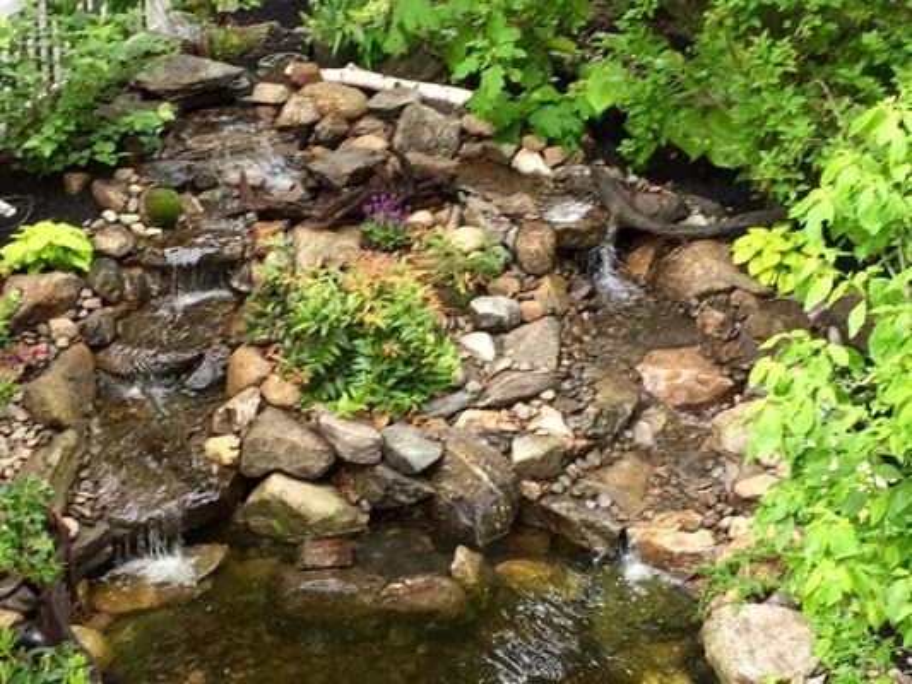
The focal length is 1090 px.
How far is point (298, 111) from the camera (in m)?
8.289
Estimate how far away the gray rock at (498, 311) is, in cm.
684.0
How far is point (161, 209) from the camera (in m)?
7.168
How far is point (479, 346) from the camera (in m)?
6.742
